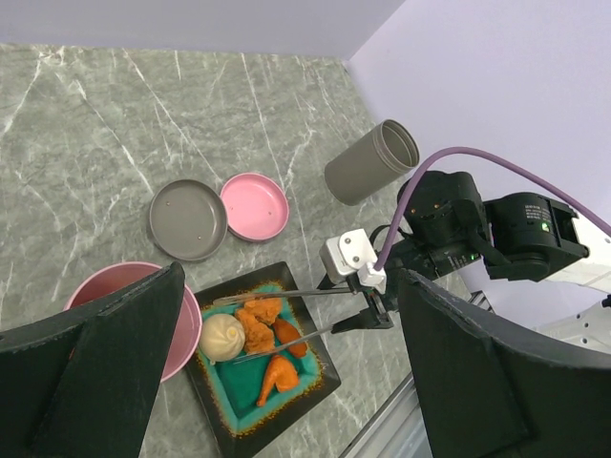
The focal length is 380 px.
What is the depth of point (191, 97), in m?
0.626
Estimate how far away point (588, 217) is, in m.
0.377
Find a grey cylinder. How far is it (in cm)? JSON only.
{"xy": [385, 155], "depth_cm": 64.1}
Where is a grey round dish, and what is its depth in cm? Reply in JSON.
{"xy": [187, 215], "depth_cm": 52.3}
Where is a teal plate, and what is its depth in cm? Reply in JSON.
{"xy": [227, 386], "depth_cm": 46.9}
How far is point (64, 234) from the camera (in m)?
0.434
